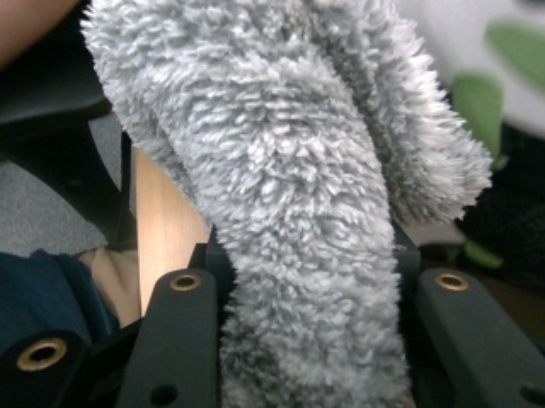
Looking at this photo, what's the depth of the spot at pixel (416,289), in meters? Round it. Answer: 0.08 m.
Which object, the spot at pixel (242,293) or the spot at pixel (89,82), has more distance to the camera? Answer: The spot at pixel (89,82).
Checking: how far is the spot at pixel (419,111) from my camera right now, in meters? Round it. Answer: 0.07 m.
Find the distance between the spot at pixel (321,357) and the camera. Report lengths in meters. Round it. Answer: 0.07 m.
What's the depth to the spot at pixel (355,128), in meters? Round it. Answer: 0.08 m.
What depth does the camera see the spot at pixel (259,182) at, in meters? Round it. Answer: 0.07 m.
